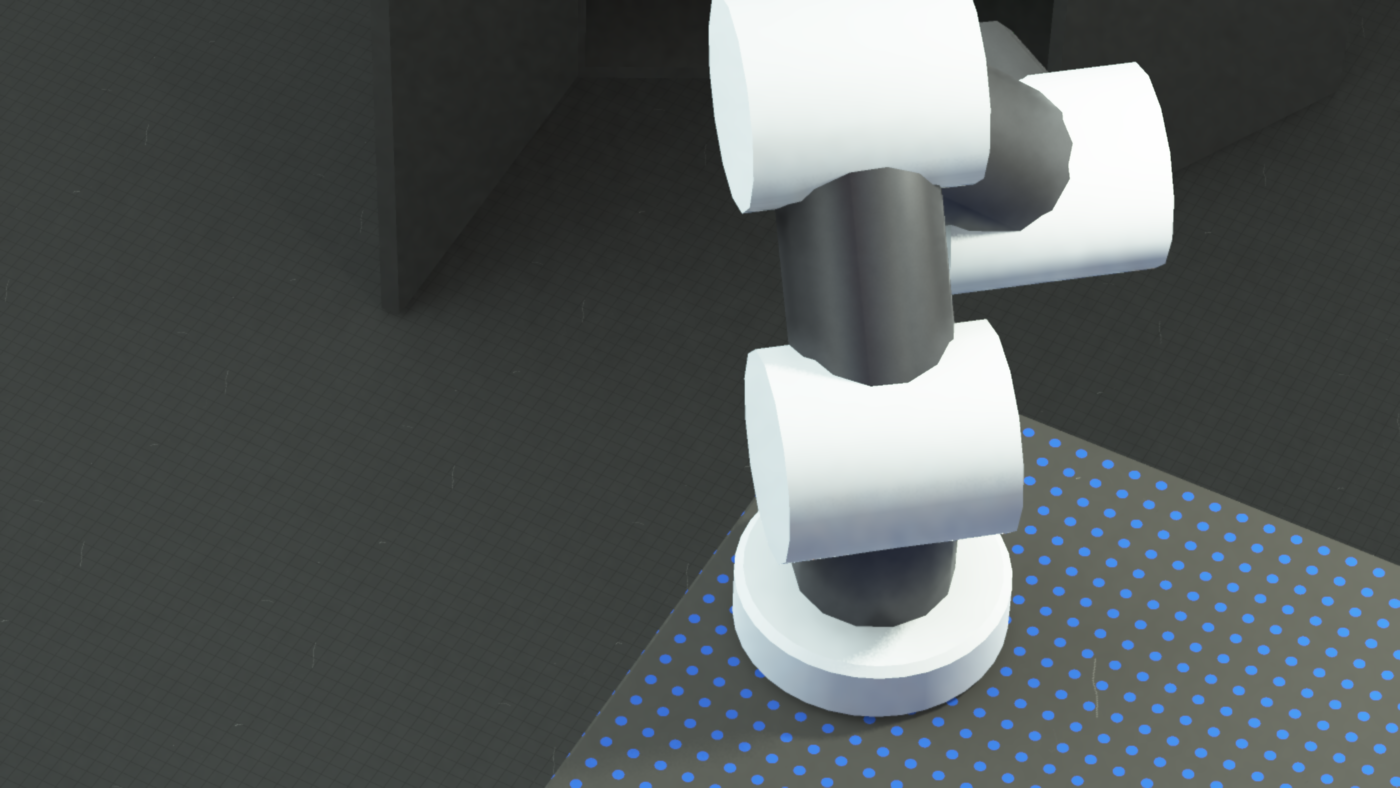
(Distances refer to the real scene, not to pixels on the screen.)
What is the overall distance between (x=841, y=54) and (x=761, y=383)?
15.6 cm

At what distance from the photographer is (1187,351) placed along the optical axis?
343.8 centimetres

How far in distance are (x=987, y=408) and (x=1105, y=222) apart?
0.15 m

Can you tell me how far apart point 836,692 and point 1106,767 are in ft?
0.42

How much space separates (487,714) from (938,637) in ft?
3.24

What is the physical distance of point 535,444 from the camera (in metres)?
3.37

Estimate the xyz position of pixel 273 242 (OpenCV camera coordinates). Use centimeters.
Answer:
(-30.1, -10.7, 349.2)

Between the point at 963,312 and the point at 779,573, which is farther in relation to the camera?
the point at 963,312

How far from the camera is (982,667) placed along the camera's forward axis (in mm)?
2270

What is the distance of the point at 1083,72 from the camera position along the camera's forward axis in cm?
231.5

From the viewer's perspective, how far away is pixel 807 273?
7.146ft

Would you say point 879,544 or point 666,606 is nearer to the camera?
point 879,544

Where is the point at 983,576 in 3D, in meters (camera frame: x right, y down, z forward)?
(0.130, 0.084, 2.276)

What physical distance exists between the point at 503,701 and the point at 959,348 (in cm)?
106.9

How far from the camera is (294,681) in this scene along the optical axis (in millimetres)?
3218

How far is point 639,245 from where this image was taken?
11.476ft

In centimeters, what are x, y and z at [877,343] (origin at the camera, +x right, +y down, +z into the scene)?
(7.8, -2.2, 217.2)

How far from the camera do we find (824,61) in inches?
84.29

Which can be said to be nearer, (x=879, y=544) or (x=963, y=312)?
(x=879, y=544)

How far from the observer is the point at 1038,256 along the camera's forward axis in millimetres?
2290

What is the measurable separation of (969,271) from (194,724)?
1.04m
